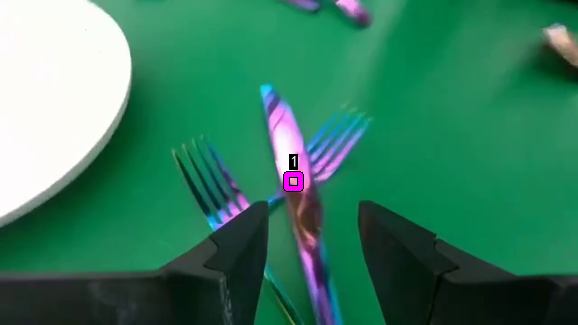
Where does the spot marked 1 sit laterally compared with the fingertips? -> 0.9 cm to the left
